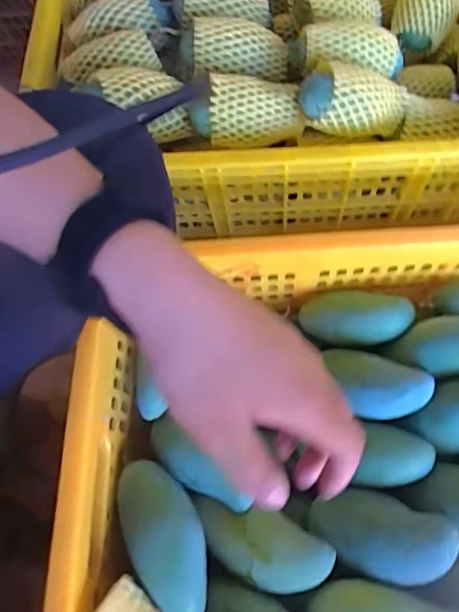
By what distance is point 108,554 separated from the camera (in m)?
0.425

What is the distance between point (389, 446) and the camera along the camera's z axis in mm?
430

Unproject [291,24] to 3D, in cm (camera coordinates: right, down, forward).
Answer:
(7.5, -34.4, 55.4)

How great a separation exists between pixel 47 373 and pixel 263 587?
1.396ft

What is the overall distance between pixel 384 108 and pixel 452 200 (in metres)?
0.148

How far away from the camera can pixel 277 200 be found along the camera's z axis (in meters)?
0.532

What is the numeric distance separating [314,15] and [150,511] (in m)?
0.520

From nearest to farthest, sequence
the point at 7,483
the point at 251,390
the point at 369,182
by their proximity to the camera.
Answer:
the point at 251,390
the point at 369,182
the point at 7,483

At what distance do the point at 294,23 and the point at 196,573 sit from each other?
57.0 cm

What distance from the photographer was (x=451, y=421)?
434 millimetres

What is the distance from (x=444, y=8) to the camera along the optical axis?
521 millimetres

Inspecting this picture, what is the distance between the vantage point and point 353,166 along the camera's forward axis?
0.449 metres

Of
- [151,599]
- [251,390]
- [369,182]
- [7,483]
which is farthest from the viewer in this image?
[7,483]

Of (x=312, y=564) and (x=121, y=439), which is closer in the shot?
(x=312, y=564)

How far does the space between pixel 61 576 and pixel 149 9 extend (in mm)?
529

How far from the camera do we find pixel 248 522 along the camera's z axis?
43.3cm

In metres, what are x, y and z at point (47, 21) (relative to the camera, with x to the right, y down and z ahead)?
(-0.219, -0.345, 0.574)

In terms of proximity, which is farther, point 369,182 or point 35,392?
point 35,392

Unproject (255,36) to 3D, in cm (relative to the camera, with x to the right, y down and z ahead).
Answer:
(2.7, -28.0, 47.5)

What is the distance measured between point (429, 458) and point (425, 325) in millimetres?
119

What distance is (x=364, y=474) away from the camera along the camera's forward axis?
0.429m

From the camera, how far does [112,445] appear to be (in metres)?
0.452

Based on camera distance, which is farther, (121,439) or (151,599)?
(121,439)
